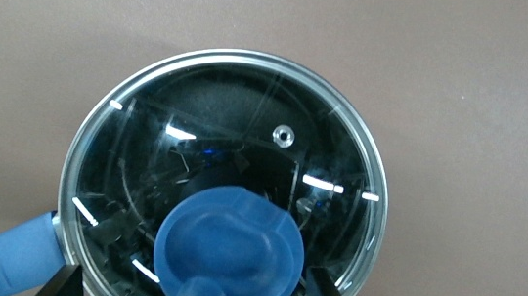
As the wrist camera sees it, which direction, right or left, takes the gripper away from contact with the handle? Answer: right
Suppose the handle stays put and the gripper edges right from the camera's view. Does the gap between them shrink? Answer: no
Looking from the bottom of the picture upward, is the lid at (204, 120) seen later than the handle? Answer: yes
